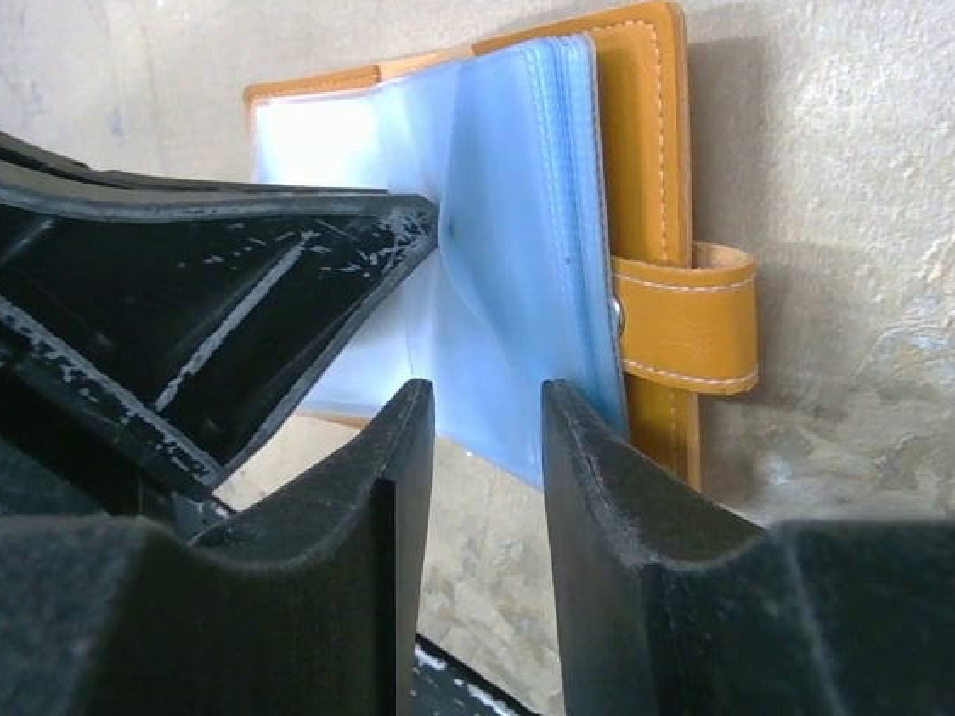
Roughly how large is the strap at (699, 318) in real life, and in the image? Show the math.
Actual span ≈ 2.2 cm
Opposite edges: (624, 323), (754, 316)
Span in the image = √((754 - 624)² + (323 - 316)²) = 130 px
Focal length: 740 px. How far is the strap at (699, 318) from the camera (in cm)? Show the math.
Distance from the camera = focal length · actual span / span in the image = 740 · 2.2 / 130 = 12.5 cm
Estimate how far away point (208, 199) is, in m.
0.151
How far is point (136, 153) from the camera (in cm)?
33.3
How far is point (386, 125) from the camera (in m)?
0.185
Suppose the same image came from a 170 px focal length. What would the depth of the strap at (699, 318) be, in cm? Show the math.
Distance from the camera = focal length · actual span / span in the image = 170 · 2.2 / 130 = 2.9 cm
